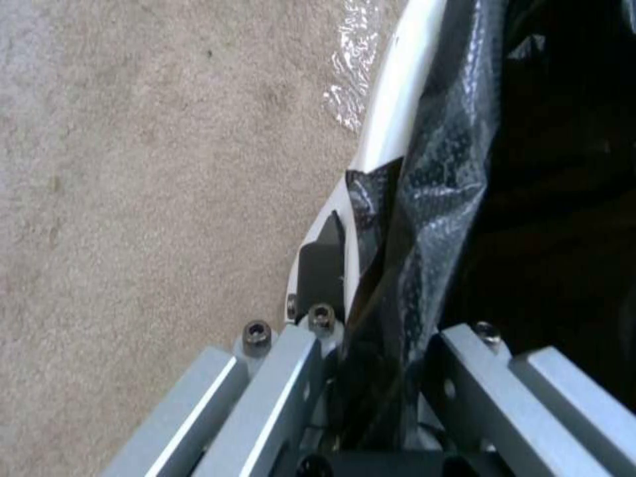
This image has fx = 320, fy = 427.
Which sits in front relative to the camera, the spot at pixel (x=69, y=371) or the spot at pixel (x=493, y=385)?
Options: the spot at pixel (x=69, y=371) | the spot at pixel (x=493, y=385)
the spot at pixel (x=493, y=385)
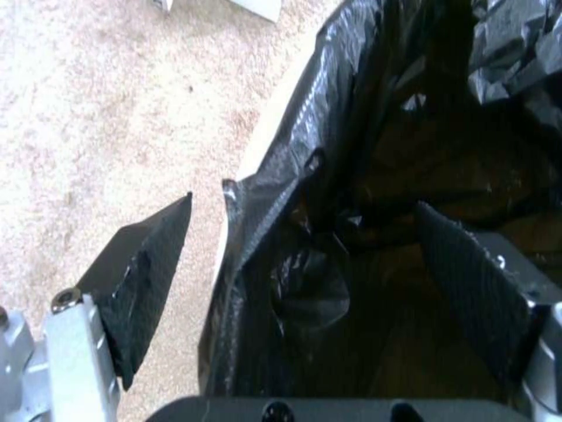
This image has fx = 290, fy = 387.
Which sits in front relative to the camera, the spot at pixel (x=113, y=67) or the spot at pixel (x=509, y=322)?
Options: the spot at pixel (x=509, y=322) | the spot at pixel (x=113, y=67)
the spot at pixel (x=509, y=322)
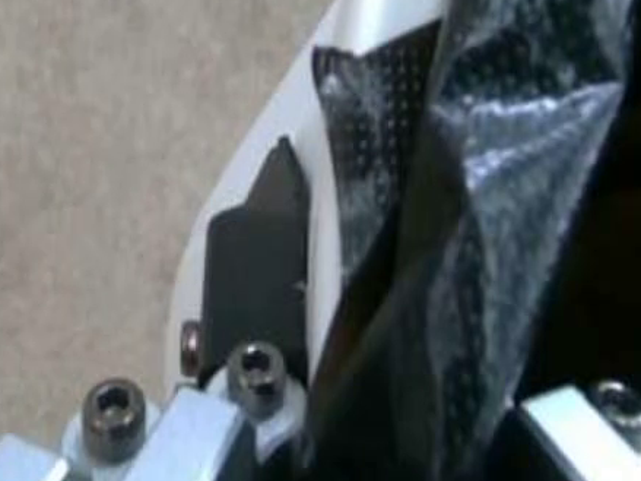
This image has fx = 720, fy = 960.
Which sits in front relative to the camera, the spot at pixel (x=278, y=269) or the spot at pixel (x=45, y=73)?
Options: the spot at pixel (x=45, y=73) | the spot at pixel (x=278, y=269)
the spot at pixel (x=278, y=269)
